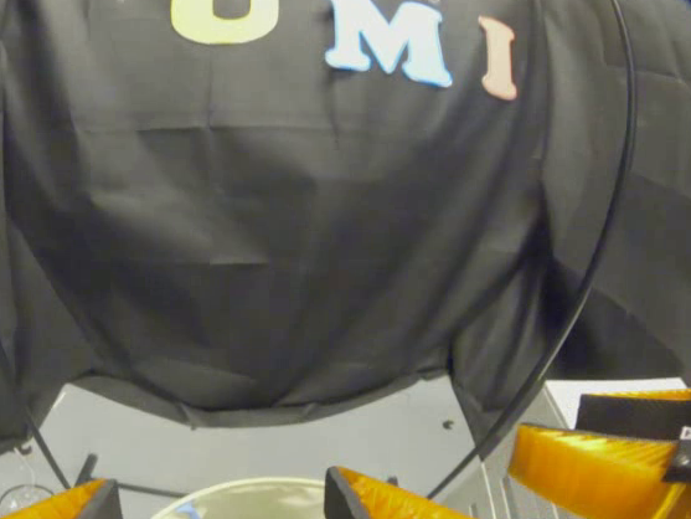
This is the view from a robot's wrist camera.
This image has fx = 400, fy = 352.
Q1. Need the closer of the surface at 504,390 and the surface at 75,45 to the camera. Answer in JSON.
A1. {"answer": "surface at 75,45"}

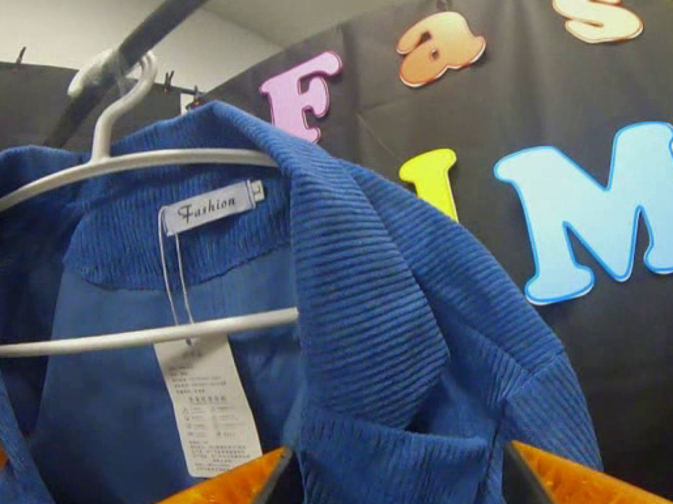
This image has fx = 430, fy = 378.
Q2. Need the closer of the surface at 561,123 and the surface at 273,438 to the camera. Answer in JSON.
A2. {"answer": "surface at 273,438"}

